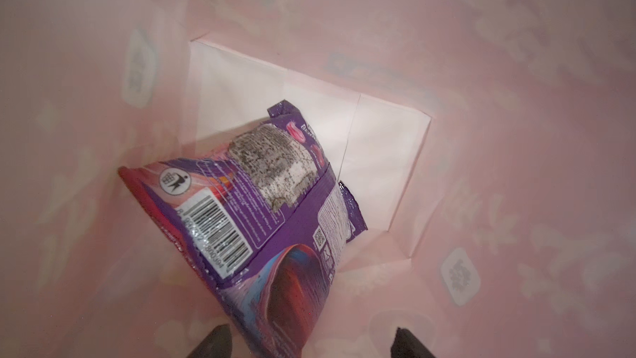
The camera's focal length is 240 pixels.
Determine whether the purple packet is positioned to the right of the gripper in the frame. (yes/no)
No
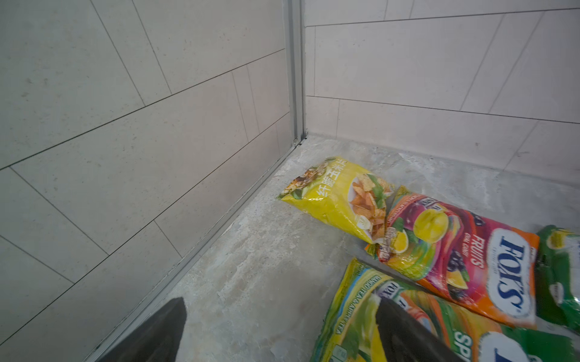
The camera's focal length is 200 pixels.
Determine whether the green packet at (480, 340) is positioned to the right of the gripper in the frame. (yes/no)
Yes
